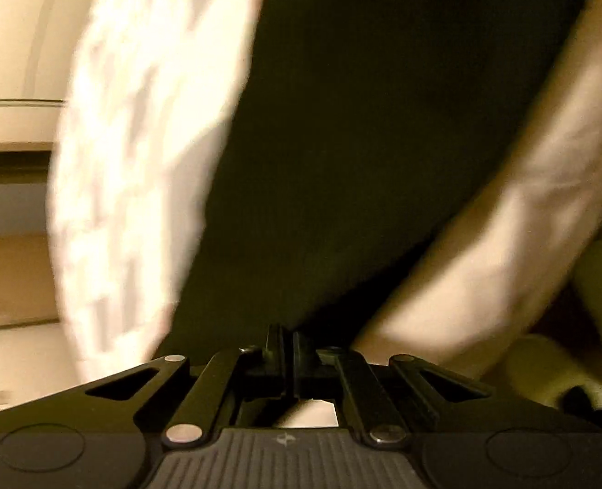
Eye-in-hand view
Question: What is the distance between the camera and the spot at <234, 95> in cm? Digits only.
Answer: 24

Question: Let me check the distance from the spot at <444, 405> to the spot at <234, 95>. (in cm) Digits only.
Answer: 24

Question: Find the distance between the spot at <94, 171> and the camera. (in cm) Digits only.
Answer: 60

Question: Along the camera's viewing axis, how much farther is the spot at <163, 55> than the spot at <494, 71> in cm? Digits only.
Answer: 23

Question: How much more remote from the camera is the spot at <148, 92> than the spot at <467, 332> in cm? Digits only.
Answer: 24

